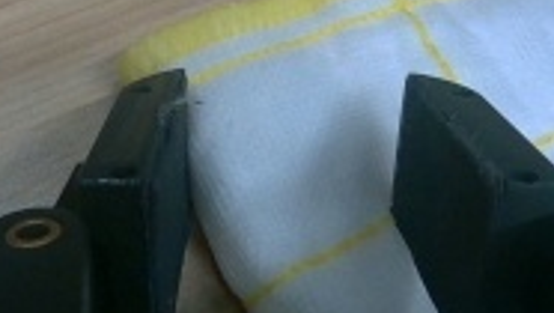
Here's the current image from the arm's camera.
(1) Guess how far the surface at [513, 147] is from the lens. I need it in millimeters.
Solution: 75 millimeters
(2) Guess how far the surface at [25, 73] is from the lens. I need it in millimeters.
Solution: 109 millimeters
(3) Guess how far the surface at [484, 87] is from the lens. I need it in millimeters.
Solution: 112 millimeters
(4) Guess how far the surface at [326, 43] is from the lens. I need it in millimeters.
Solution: 107 millimeters
